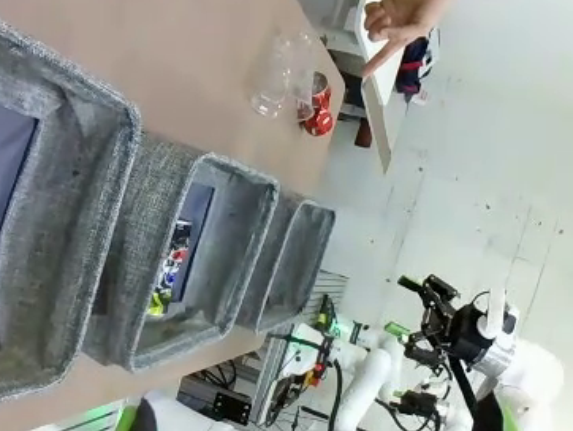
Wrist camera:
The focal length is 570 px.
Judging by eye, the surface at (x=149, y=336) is 0.62 m from the camera.
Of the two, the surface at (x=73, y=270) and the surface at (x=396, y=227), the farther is the surface at (x=396, y=227).
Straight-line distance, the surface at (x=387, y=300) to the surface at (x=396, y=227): 0.50 m.
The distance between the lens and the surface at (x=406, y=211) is 3.88 m.
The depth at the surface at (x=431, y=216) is 3.84 m.
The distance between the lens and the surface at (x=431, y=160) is 3.88 m.
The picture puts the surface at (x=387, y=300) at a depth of 3.84 m.
